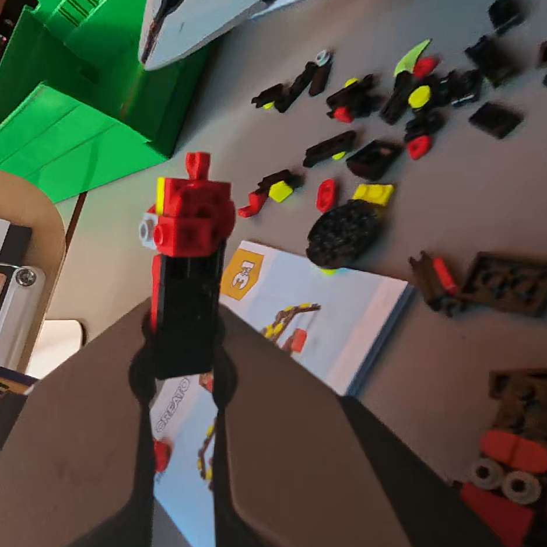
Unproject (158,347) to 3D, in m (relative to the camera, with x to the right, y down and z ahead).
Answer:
(-0.030, 0.019, 0.113)

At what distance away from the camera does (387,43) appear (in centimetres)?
25.7

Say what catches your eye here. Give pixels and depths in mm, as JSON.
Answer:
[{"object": "green bin", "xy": [87, 55], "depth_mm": 577}, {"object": "grey table", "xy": [535, 213], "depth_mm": 170}, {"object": "instruction booklet", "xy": [311, 322], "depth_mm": 203}]

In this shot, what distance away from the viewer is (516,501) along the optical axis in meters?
0.121

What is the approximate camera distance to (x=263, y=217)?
0.259 meters

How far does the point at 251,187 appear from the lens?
0.278 metres

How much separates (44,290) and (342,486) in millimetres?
265

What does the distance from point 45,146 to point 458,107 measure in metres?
0.306

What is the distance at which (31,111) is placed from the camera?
1.065 feet

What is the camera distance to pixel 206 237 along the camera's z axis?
10.7 centimetres

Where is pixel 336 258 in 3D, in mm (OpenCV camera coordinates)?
(23, -4, 205)

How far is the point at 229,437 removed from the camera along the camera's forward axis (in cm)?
8.1

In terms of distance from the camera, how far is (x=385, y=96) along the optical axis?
0.241 meters
